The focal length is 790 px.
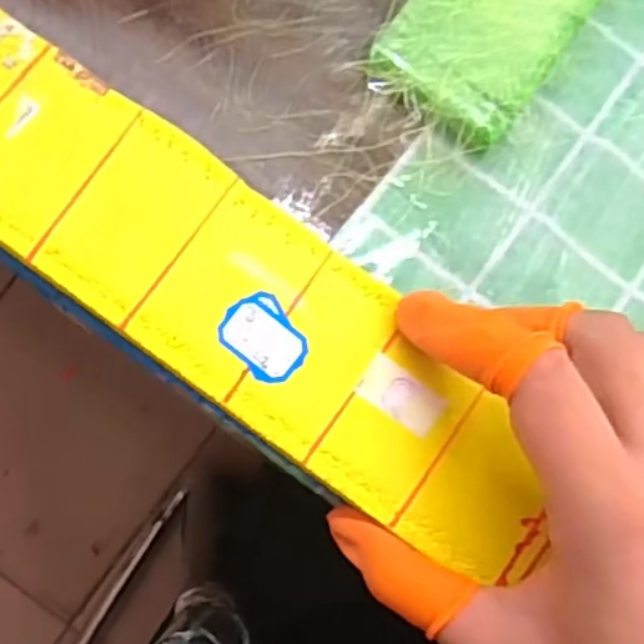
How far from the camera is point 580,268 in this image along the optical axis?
0.310m

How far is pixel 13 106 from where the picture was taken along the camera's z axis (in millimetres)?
257

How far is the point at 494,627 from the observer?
23.6 cm

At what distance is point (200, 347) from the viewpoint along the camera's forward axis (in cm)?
25.4

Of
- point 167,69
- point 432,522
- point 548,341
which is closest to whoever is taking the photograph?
point 548,341

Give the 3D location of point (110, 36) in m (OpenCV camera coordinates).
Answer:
(-0.079, -0.103, 0.293)

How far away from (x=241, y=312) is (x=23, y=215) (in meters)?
0.078

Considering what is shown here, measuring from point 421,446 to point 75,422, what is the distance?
717mm

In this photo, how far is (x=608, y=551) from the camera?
0.698 feet

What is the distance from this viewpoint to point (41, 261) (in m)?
0.250

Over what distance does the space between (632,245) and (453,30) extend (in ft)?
0.338

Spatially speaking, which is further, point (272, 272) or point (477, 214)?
point (477, 214)

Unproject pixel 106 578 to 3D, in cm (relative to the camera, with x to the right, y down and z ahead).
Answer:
(-25.3, 30.1, 87.4)

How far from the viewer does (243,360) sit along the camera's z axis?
25.6cm

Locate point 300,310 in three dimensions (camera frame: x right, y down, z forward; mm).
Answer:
(-8, -3, 263)

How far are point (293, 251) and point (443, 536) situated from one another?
10.5 centimetres

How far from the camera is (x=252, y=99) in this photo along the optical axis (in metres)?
0.299

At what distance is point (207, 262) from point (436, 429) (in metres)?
0.093

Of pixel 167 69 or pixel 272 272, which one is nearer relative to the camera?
pixel 272 272

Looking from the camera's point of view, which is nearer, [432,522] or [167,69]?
[432,522]

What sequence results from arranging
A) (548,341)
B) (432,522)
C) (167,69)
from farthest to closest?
(167,69)
(432,522)
(548,341)

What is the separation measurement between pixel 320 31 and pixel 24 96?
0.113m

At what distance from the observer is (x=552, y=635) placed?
0.225m
